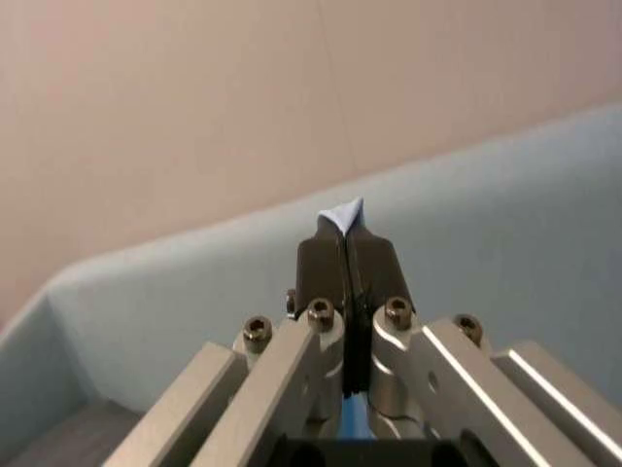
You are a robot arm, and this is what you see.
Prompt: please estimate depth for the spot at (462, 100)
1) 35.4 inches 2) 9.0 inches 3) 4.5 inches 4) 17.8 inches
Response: 4

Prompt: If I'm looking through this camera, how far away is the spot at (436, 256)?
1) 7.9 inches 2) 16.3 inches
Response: 2

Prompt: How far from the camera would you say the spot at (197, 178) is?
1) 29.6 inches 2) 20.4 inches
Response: 1

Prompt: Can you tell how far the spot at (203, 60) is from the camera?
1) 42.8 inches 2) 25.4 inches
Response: 2

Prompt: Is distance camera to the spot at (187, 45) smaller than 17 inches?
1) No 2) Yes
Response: 1

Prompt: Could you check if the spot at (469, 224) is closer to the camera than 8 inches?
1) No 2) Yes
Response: 1

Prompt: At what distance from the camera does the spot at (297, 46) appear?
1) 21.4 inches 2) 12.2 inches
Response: 1

